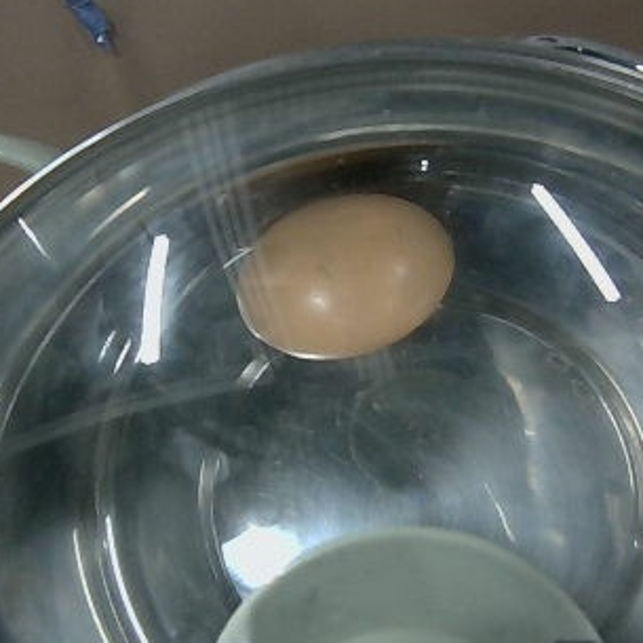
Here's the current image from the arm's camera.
**Question:** Tell me the width of the egg located at (351, 270) in the real world. Roughly is fine.
**Answer:** Approximately 58 mm.

**Question:** Quick one: depth of the egg located at (351, 270)? Roughly is fine.
**Answer:** 249 mm, roughly.

